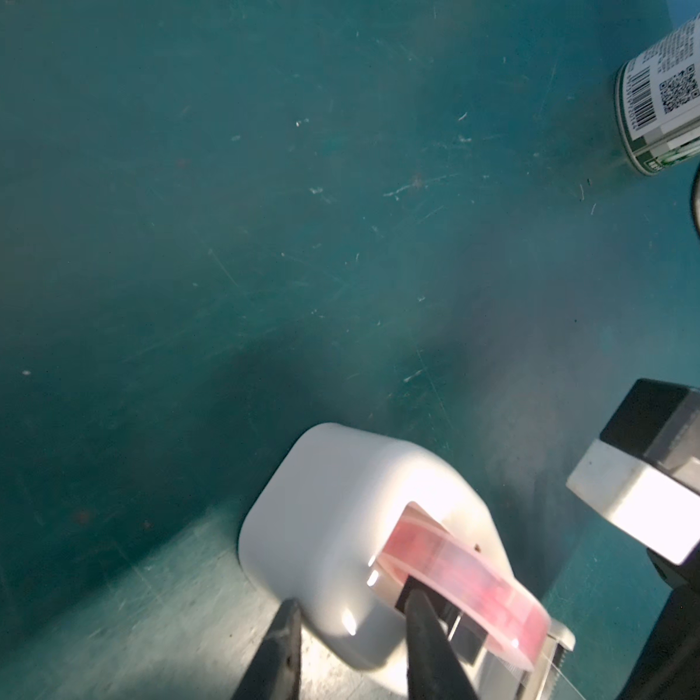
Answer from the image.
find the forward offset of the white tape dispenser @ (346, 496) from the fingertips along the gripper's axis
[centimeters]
1.2
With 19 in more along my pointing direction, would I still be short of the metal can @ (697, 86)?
Nope
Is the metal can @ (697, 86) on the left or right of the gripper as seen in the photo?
right
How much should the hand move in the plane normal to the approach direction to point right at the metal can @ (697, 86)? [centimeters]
right: 19.0 / up: 11.7
